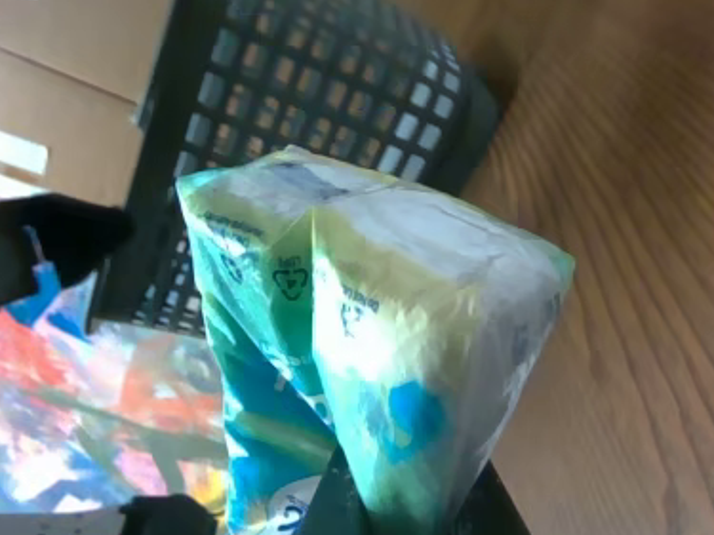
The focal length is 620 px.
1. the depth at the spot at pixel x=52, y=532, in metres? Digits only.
0.562
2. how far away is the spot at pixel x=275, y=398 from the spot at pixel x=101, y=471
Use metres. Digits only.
1.445
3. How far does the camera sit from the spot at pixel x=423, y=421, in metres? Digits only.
0.063
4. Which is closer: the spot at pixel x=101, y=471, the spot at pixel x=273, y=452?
spot at pixel x=273, y=452
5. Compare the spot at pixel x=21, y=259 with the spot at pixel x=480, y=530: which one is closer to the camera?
spot at pixel x=480, y=530
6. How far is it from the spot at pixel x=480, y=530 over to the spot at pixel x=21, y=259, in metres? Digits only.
0.394
